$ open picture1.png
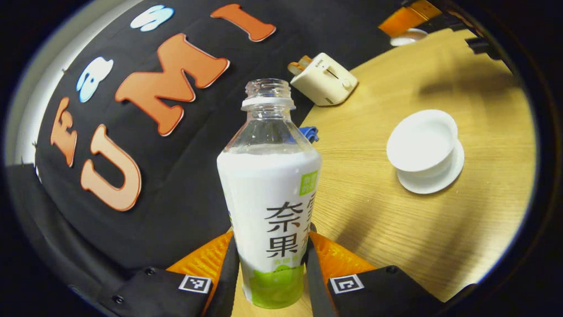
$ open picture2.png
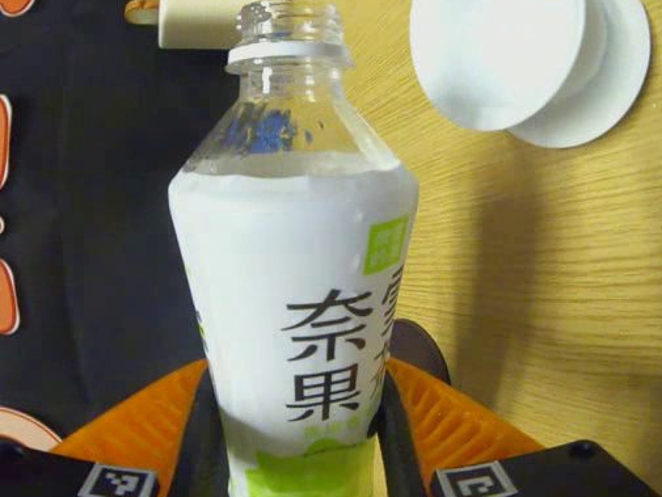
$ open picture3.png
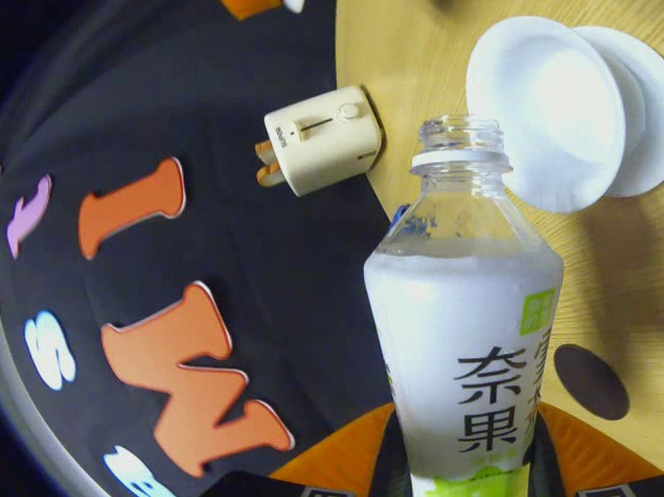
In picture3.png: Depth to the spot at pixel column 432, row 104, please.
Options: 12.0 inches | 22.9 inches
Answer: 12.0 inches
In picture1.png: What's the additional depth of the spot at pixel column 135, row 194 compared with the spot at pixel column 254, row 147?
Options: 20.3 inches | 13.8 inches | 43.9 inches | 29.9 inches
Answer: 13.8 inches
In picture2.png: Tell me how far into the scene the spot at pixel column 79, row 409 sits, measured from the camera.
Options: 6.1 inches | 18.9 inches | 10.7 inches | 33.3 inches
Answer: 18.9 inches
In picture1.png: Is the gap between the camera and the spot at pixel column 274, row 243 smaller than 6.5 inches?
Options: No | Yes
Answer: Yes
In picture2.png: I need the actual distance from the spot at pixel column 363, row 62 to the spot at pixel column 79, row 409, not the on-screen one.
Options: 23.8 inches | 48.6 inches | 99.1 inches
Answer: 23.8 inches
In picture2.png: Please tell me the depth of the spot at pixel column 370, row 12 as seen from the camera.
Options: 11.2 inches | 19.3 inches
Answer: 11.2 inches
